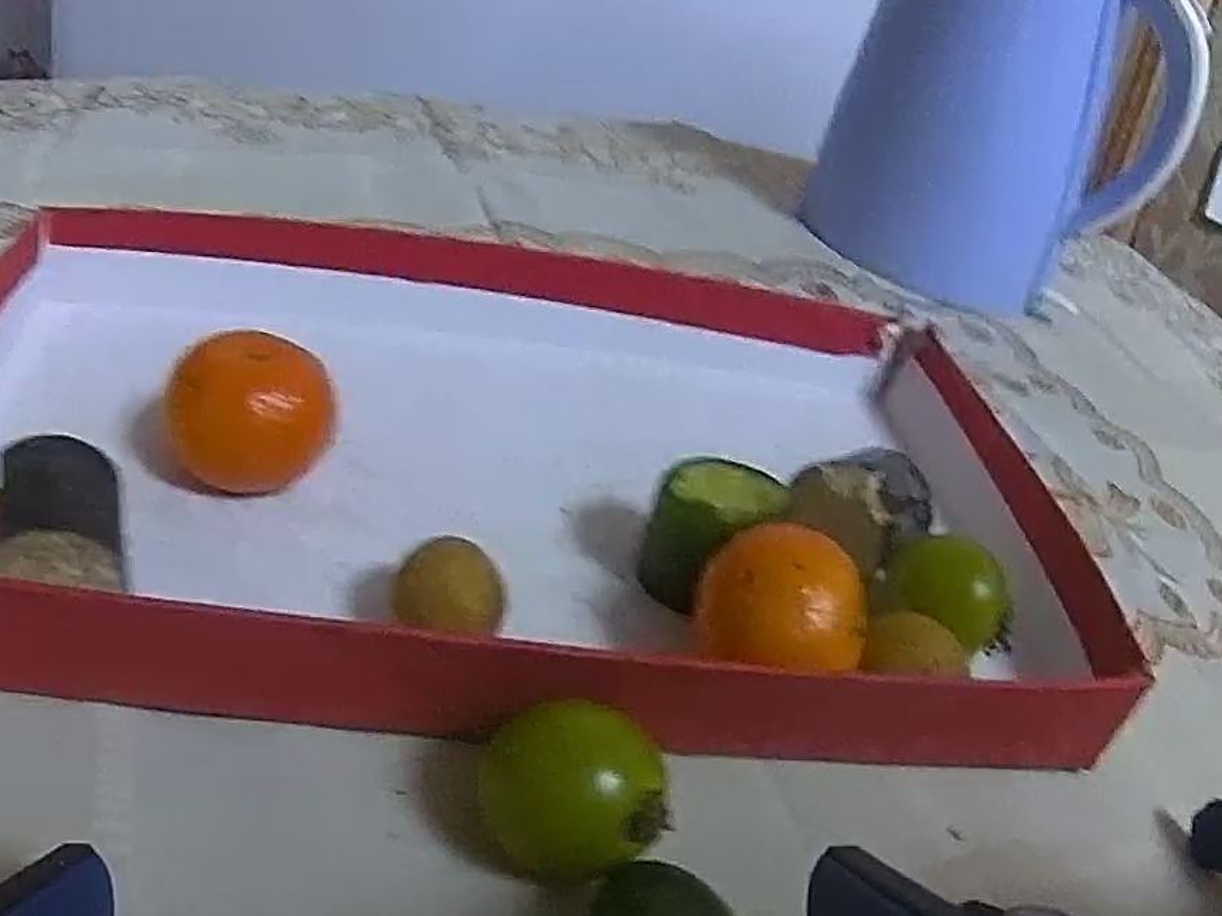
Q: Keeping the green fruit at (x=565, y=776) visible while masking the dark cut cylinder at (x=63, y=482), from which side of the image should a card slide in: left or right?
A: Left.
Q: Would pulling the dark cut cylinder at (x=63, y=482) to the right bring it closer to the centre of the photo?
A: Yes.
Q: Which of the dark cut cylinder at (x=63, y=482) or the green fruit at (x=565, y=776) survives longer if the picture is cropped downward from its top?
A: The green fruit.
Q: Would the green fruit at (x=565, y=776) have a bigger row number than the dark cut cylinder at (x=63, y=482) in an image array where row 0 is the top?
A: Yes.
